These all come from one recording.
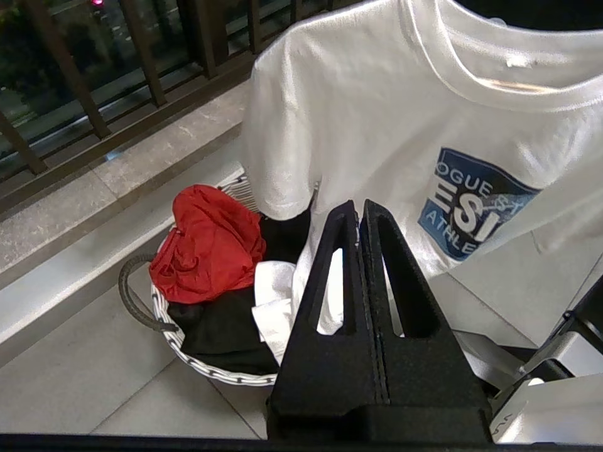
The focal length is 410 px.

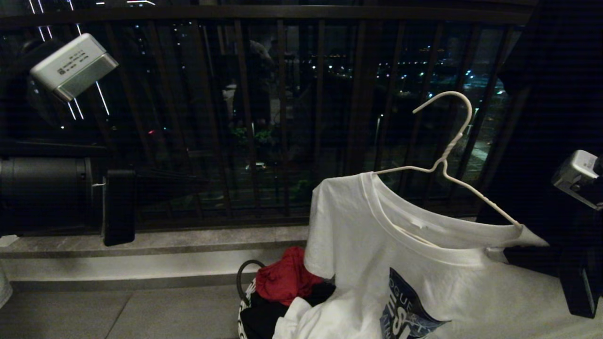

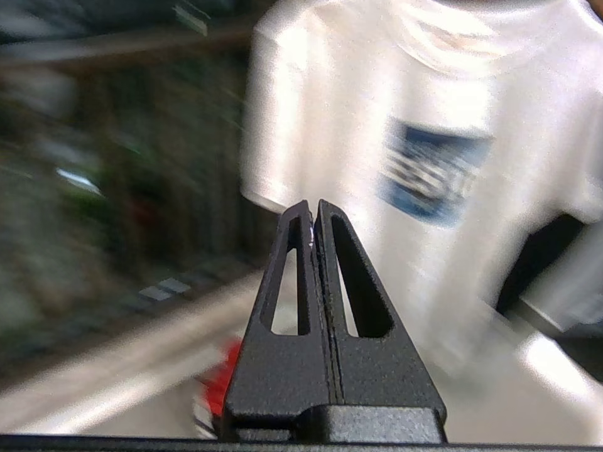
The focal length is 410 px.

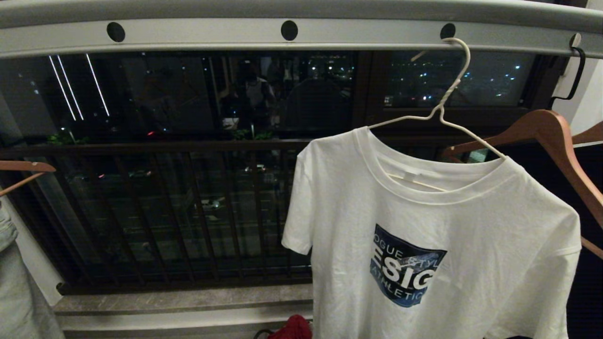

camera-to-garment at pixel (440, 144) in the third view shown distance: 24.8 inches.
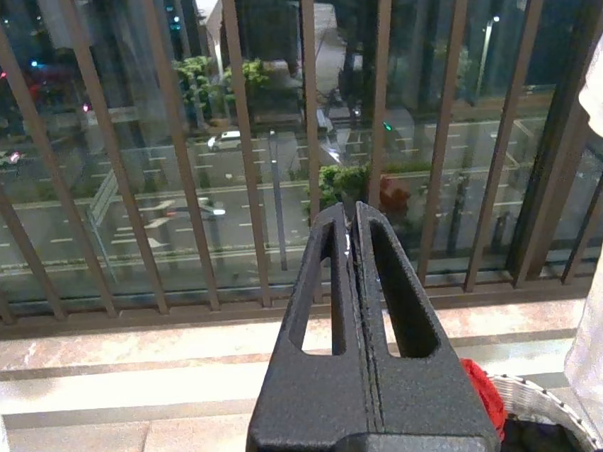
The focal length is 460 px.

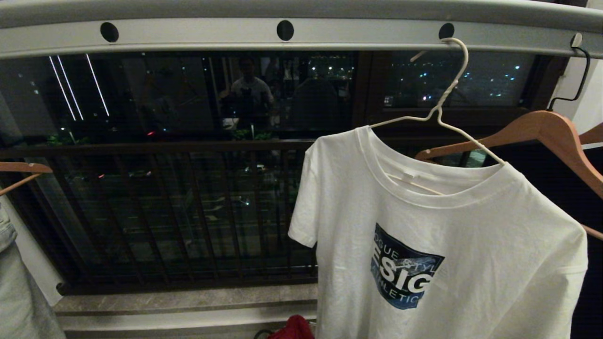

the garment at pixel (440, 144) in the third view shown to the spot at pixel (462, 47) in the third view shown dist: 5.4 inches.
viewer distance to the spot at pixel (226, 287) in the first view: 27.0 inches.
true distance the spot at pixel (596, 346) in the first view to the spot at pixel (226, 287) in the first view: 20.9 inches.
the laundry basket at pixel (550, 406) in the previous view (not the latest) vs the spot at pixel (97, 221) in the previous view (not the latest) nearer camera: The laundry basket at pixel (550, 406) in the previous view (not the latest).
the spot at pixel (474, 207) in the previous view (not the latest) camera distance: 43.3 inches.
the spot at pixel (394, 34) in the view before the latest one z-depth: 34.2 inches.
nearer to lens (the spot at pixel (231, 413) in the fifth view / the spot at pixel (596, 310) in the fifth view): The spot at pixel (596, 310) in the fifth view.
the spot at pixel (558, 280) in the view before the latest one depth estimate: 47.5 inches.
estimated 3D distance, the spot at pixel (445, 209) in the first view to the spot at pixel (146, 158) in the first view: 27.6 inches.
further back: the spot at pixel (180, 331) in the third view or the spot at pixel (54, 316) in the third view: The spot at pixel (180, 331) in the third view.
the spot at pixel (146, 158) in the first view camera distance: 37.4 inches.
